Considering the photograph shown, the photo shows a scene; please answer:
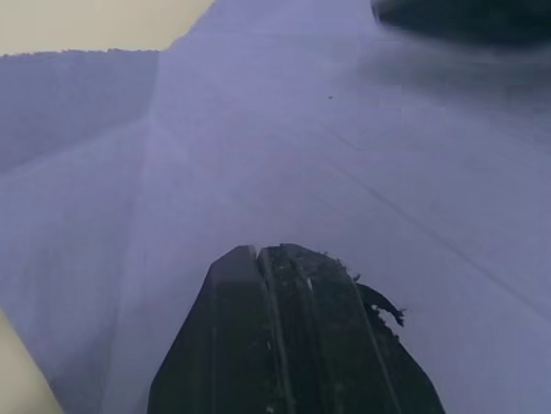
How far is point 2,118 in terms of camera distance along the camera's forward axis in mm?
115

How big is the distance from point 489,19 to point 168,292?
0.084m

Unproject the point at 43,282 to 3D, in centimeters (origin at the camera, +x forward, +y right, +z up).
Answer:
(9.6, -4.3, -1.4)

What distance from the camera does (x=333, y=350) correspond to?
0.063m

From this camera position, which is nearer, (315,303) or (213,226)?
(315,303)

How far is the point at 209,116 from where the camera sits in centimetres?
12.8

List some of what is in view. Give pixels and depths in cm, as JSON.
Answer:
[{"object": "paper", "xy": [260, 190], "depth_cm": 11.6}, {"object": "sheet", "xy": [62, 121], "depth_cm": 11.9}]

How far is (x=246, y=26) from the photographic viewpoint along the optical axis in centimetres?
14.4

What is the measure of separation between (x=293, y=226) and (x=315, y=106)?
0.036 metres

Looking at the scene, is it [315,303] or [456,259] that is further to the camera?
[456,259]

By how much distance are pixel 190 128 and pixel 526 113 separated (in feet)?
0.251

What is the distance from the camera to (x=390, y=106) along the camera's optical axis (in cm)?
13.1

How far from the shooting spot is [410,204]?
114 mm

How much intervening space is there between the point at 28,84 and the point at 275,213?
0.066 m

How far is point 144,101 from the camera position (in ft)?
0.421

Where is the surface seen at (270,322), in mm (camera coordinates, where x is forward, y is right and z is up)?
(66, -1, -14)

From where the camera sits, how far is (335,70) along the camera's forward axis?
139 millimetres
